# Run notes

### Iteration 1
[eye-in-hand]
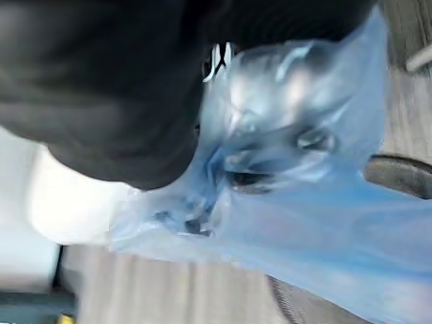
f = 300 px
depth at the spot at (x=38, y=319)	102.3 cm
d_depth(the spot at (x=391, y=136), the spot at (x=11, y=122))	48.3 cm
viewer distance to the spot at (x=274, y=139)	10.8 cm
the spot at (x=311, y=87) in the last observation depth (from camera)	9.7 cm

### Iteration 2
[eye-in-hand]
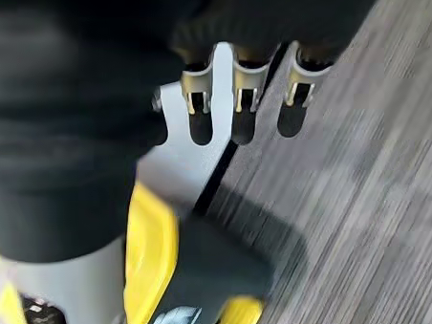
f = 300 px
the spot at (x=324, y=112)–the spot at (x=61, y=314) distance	75.5 cm
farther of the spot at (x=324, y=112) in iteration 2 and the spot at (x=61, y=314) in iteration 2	the spot at (x=324, y=112) in iteration 2
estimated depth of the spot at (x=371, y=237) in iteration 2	59.0 cm
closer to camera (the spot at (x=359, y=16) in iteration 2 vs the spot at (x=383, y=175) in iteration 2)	the spot at (x=359, y=16) in iteration 2
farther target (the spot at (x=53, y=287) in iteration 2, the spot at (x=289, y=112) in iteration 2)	the spot at (x=289, y=112) in iteration 2
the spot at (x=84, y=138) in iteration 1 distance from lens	6.5 cm
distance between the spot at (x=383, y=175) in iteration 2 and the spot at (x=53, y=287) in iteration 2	67.2 cm
